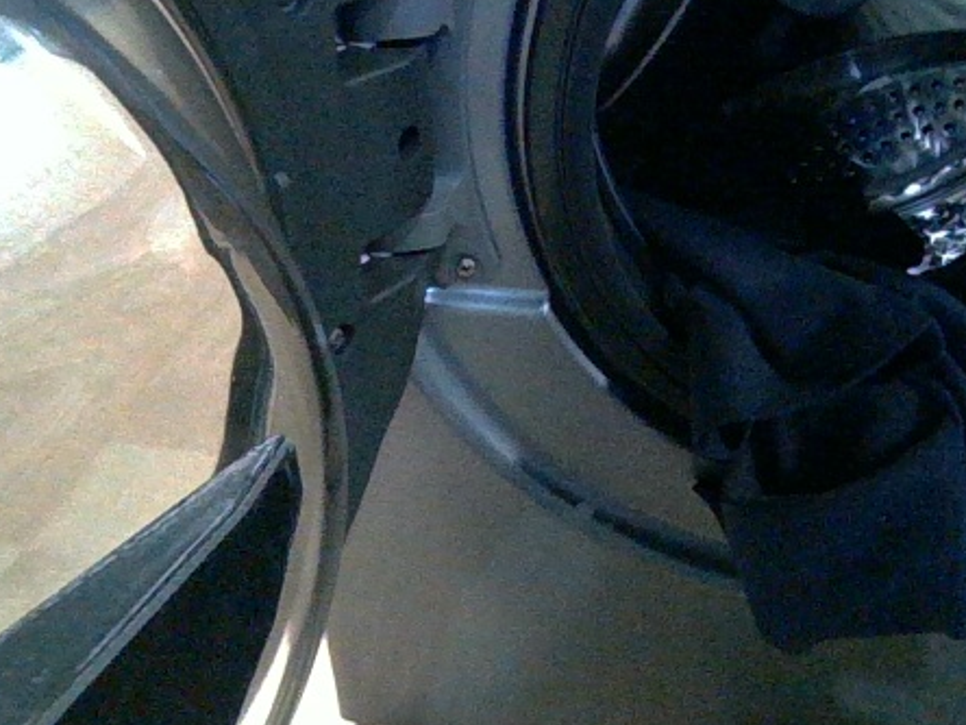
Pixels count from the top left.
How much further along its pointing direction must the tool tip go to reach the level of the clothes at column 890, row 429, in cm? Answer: 21.2
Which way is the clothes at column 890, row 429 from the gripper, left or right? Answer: right
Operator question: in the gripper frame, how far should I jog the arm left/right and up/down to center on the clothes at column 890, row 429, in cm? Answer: right by 12.9 / down by 15.9
